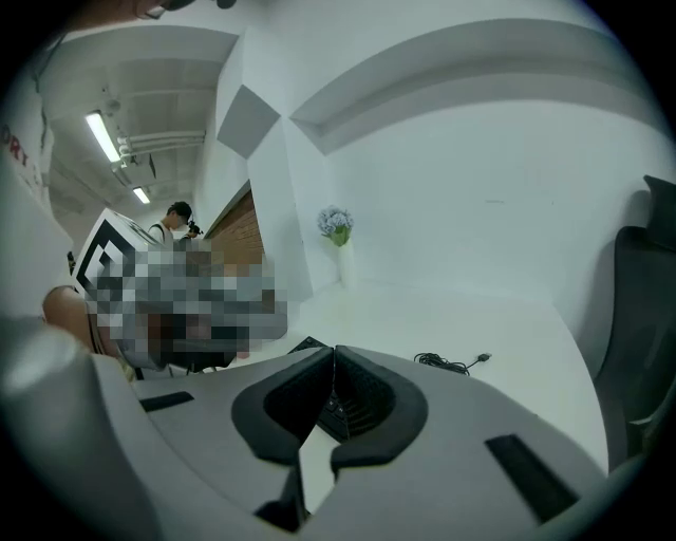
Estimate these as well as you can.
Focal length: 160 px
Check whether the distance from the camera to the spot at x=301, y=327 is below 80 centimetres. Yes
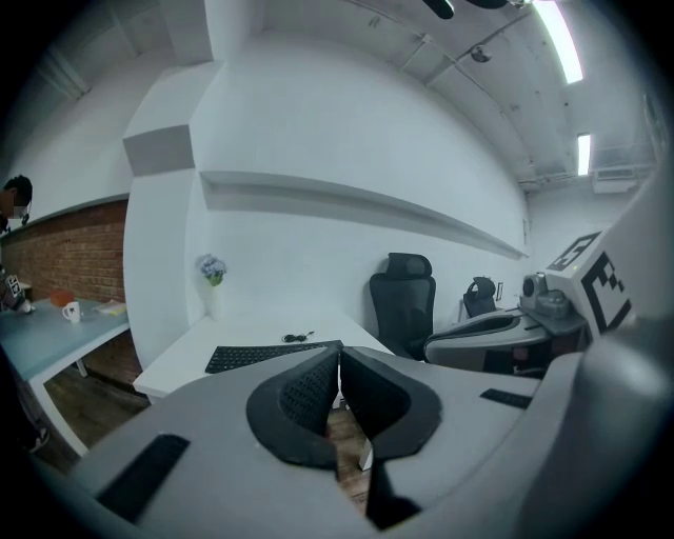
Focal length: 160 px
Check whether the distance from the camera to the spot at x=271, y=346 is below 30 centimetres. No
